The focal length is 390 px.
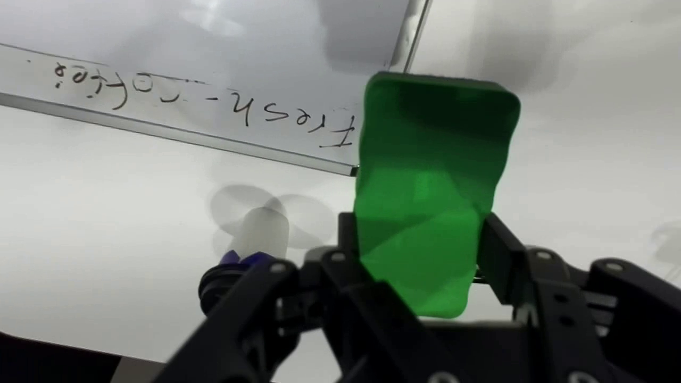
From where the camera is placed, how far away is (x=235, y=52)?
299 mm

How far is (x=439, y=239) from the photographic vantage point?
6.19 inches

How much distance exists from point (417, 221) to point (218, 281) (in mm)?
233

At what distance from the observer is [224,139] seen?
1.155 ft

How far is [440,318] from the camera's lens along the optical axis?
0.182 m

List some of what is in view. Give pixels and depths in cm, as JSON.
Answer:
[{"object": "whiteboard", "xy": [239, 53], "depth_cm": 30.0}]

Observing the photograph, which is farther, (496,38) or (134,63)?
(134,63)

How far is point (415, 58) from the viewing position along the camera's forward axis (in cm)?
29.8

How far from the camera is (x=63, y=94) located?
0.333 m

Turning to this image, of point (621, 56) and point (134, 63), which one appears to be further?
point (134, 63)

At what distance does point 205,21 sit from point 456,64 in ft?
0.622

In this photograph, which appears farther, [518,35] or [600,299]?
[518,35]

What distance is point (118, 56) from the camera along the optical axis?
308 mm

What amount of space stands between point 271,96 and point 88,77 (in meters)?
0.151

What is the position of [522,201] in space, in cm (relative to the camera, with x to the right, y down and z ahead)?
(17.4, 0.8, 37.9)

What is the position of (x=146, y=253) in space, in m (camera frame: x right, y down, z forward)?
(-0.239, 0.074, 0.475)

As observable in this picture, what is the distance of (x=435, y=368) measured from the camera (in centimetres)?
7.2

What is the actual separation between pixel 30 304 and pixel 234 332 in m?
0.668
